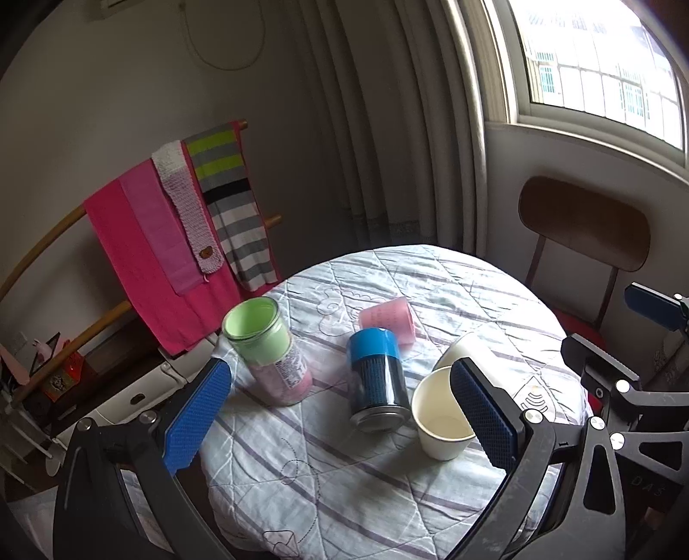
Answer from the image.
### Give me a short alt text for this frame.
Robot gripper view of a round table with cups and containers in a curtained room.

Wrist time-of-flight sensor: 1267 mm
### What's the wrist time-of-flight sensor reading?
It reads 1267 mm.

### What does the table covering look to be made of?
Quilted fabric

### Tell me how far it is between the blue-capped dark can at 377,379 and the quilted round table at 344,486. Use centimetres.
12.0

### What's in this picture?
Gripper fingers with blue pads reach toward a cloth-covered table holding several cups and containers, with curtains, a window, a chair and a rack of textiles behind it.

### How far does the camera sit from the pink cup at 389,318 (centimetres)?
32.2

